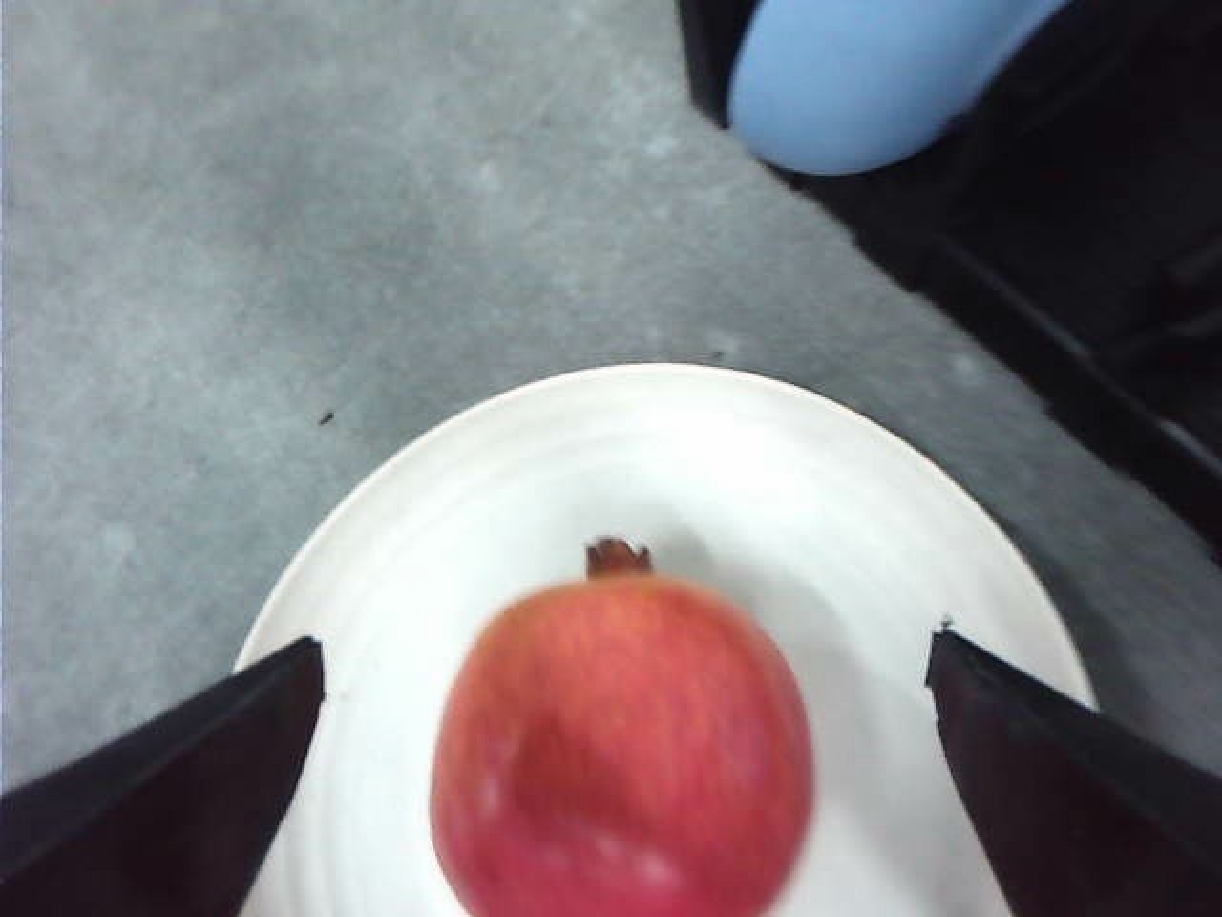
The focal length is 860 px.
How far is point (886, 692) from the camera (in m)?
0.207
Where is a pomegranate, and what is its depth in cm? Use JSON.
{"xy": [623, 753], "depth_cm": 14.1}
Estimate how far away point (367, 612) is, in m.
0.233
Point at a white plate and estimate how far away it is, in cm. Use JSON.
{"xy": [764, 459], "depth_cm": 22.6}
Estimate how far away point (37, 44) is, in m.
0.348
